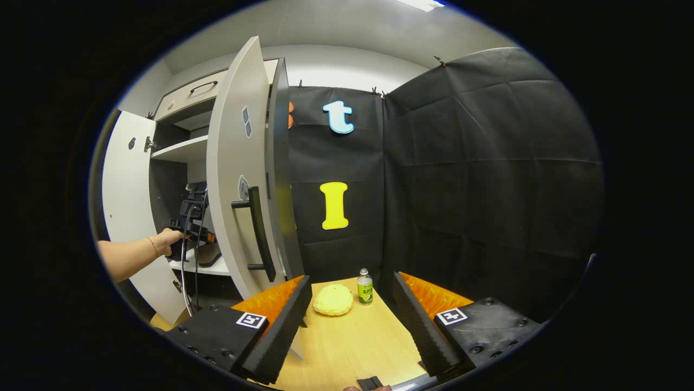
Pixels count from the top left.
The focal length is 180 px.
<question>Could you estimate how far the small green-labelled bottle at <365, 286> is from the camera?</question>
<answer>62.1cm.</answer>
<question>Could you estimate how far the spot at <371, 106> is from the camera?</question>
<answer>108.7cm.</answer>
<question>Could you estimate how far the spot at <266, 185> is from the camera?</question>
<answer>37.9cm.</answer>
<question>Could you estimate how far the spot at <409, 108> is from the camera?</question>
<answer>84.3cm.</answer>
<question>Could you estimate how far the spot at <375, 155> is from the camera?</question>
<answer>110.0cm.</answer>
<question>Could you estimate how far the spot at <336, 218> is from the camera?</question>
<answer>106.7cm.</answer>
